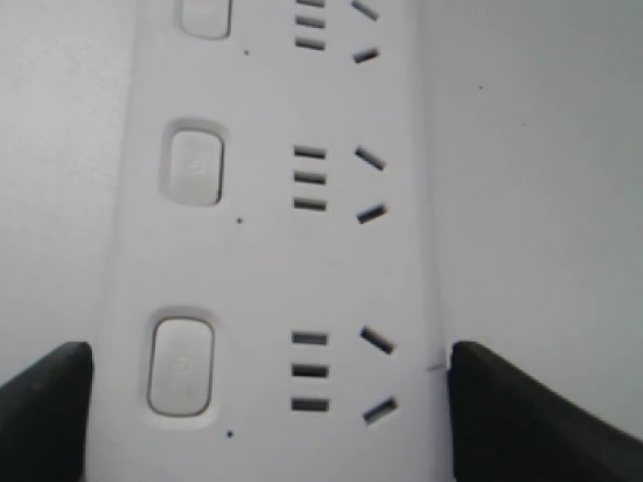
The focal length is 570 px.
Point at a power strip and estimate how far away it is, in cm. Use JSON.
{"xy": [271, 405], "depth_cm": 10.9}
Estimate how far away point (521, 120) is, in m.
0.18
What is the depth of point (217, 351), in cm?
11.0
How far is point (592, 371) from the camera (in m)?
0.16
